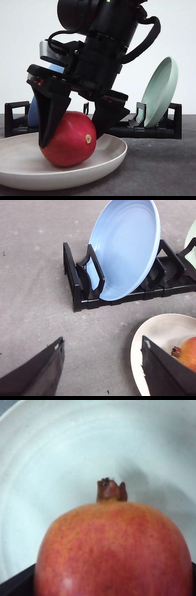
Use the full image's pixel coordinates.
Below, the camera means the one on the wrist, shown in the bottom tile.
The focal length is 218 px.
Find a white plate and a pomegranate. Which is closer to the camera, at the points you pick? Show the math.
White plate: pixel (12, 472), depth ≈ 15.1 cm
Pomegranate: pixel (113, 564), depth ≈ 7.6 cm
Compare the depths: 7.6 < 15.1
Closer to the camera: pomegranate
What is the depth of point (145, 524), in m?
0.09
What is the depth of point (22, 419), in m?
0.14
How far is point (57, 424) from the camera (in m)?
0.14
